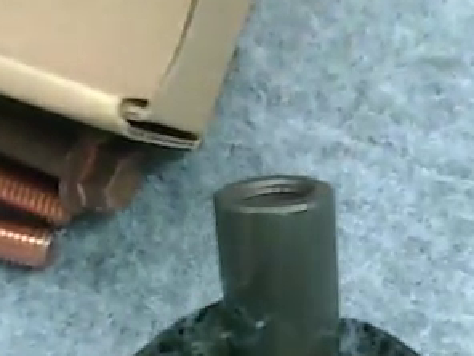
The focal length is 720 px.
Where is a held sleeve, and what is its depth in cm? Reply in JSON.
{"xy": [276, 249], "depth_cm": 9.6}
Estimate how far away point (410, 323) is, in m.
0.154
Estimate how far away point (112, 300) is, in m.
0.157
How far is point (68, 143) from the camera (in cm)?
14.3
